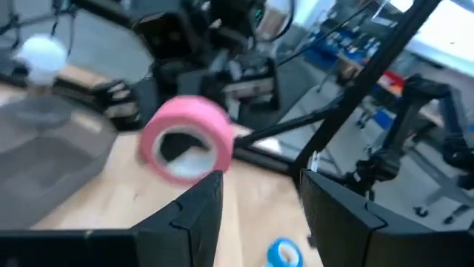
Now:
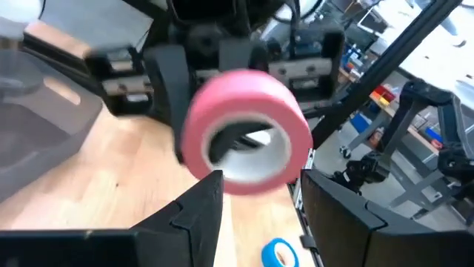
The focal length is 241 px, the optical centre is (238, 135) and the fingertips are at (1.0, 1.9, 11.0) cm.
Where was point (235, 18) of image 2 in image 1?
[196, 54]
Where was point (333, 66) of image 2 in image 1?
[275, 83]
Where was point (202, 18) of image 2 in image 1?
[172, 57]
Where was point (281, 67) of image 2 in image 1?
[234, 88]
